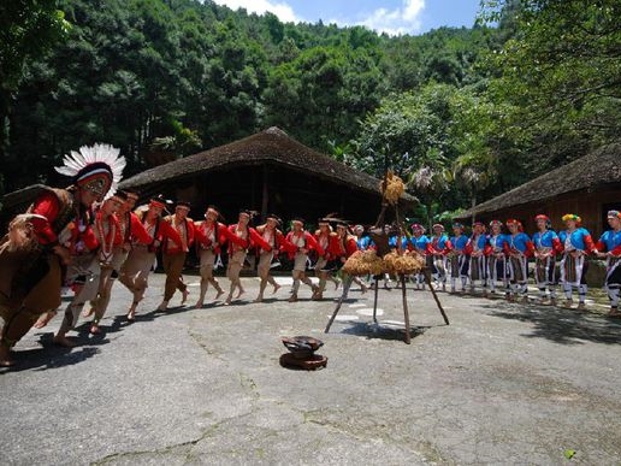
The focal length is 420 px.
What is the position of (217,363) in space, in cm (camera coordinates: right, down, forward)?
(-97, 136, 447)

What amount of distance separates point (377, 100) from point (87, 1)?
2750 cm

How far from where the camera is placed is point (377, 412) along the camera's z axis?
3225 mm

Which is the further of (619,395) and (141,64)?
(141,64)

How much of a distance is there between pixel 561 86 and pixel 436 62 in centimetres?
5023

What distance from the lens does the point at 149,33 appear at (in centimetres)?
4188

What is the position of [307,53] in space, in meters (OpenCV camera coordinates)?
(-0.30, -19.15, 45.34)

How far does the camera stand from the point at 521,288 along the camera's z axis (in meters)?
10.3

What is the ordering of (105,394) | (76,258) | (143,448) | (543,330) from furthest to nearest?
(543,330) → (76,258) → (105,394) → (143,448)

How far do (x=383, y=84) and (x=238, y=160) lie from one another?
124ft

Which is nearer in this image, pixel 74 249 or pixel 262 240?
pixel 74 249

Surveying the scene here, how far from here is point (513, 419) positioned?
123 inches

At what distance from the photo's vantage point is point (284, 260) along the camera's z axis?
1782 cm

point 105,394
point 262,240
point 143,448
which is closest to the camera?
point 143,448

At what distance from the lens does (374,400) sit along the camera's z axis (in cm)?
347

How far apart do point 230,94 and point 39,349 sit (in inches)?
1639

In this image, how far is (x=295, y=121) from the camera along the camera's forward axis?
42.0 m

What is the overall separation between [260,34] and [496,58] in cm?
7788

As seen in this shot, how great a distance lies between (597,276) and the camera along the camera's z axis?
15379 millimetres

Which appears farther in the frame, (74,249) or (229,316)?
(229,316)

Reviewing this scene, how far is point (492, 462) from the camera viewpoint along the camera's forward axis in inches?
99.6

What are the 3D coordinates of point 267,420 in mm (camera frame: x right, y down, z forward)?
(-303, 1338, 3036)

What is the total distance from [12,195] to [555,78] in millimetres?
21624
